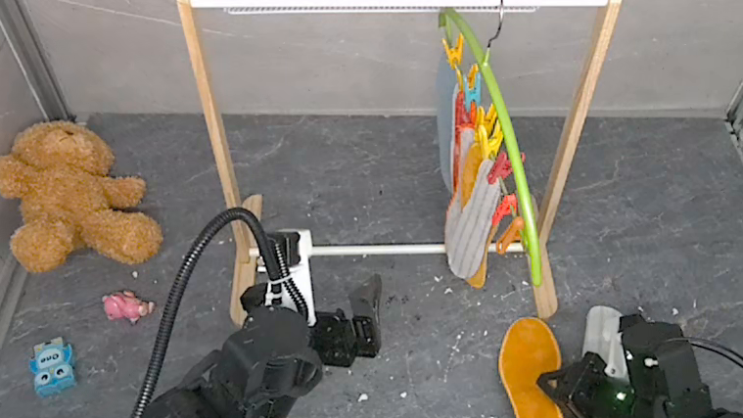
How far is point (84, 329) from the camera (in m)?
0.981
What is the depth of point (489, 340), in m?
0.965
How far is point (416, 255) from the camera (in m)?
1.049
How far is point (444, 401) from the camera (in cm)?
91.4
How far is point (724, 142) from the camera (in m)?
1.222
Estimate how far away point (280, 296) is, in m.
0.655
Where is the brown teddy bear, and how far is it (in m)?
(80, 205), 1.025 m
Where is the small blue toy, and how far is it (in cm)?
(54, 360), 92.8 cm
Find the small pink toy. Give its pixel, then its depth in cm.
(123, 305), 96.5 cm
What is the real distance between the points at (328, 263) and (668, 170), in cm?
57.7
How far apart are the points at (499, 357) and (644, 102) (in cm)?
57.5
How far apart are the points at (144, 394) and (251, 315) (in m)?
0.101
